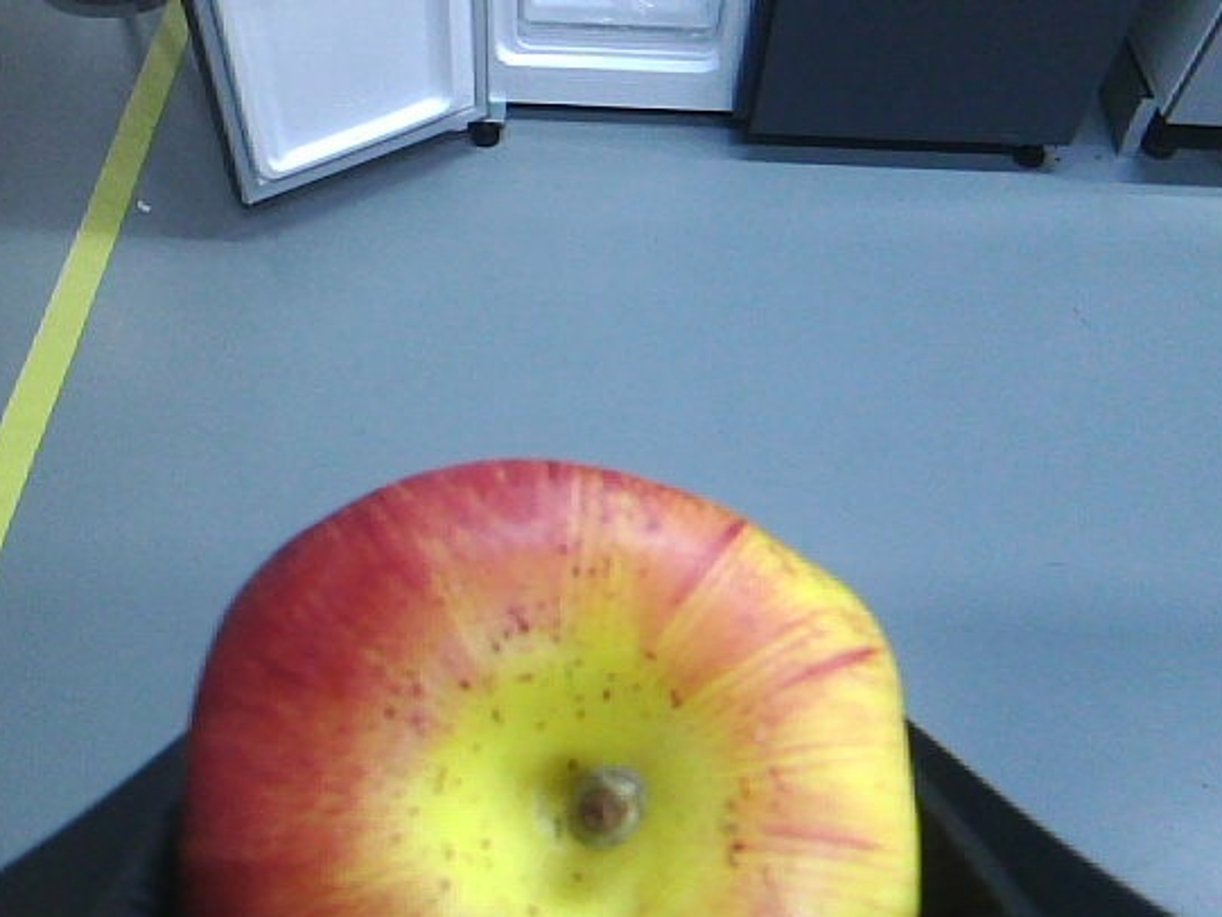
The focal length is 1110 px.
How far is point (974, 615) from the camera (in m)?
1.242
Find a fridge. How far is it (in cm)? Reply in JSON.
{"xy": [324, 84], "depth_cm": 145.3}
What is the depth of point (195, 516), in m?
1.289
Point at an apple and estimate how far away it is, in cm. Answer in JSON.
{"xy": [550, 789], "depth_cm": 9.7}
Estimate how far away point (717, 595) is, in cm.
10.2
